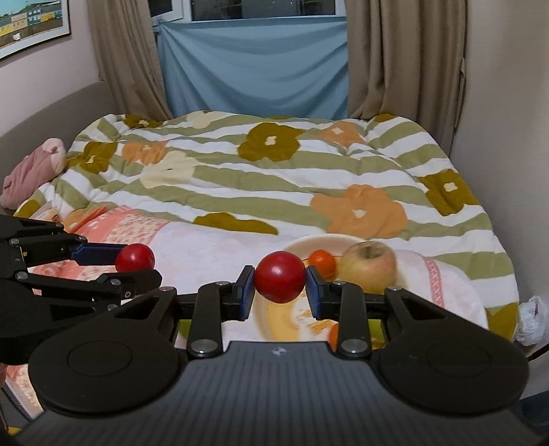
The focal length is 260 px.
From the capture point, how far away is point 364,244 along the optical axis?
29.5 cm

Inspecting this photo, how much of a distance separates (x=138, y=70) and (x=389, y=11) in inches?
54.29

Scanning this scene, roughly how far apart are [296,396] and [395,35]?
1.252 metres

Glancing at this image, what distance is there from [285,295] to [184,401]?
9.5cm

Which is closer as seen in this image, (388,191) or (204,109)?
(388,191)

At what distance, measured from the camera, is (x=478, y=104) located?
2.716 ft

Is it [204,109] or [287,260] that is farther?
[204,109]

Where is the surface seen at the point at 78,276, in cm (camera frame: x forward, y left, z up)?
(33.2, 34.7, -11.0)

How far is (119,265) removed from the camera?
0.164 meters

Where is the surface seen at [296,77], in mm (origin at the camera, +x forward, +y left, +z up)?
(1305, -106, 762)

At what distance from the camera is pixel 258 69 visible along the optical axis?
51.42 inches

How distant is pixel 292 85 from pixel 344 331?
148.4 centimetres

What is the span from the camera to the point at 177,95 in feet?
4.772

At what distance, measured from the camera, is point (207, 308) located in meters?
0.078

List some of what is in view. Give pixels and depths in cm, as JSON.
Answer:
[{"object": "soft quilt", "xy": [275, 172], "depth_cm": 85.2}]

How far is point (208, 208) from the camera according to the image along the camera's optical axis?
76.5cm

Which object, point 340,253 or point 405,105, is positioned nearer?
point 340,253

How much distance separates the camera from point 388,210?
0.675 metres
